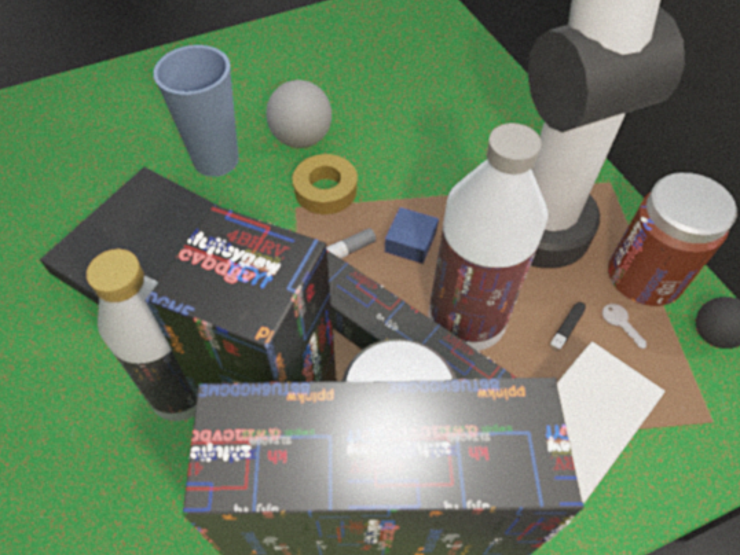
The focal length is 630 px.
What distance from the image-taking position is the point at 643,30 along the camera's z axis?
411mm

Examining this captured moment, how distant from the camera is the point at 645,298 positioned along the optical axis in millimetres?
544

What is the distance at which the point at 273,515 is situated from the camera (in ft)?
0.860

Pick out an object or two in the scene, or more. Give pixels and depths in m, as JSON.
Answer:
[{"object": "box", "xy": [380, 480], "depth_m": 0.266}, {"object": "ball", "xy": [725, 323], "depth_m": 0.507}, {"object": "block", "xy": [411, 235], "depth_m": 0.571}, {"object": "bottle", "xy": [138, 334], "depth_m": 0.389}]

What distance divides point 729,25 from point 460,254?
23.25 inches

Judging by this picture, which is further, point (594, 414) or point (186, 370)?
point (594, 414)

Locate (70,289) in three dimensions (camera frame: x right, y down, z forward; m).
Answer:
(-0.272, 0.011, 0.561)

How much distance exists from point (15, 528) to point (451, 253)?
0.371 meters

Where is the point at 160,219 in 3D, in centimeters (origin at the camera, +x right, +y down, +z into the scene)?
(-19.5, -5.4, 57.9)

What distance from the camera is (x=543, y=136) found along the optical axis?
50.1 centimetres

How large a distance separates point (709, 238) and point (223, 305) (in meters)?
0.365

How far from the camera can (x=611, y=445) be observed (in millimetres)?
425

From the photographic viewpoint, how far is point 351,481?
0.266m

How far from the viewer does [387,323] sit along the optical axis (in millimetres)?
499

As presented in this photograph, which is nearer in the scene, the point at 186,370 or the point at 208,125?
the point at 186,370

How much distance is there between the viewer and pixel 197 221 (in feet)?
1.894

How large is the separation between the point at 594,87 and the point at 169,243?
368mm

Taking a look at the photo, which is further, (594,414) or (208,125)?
(208,125)
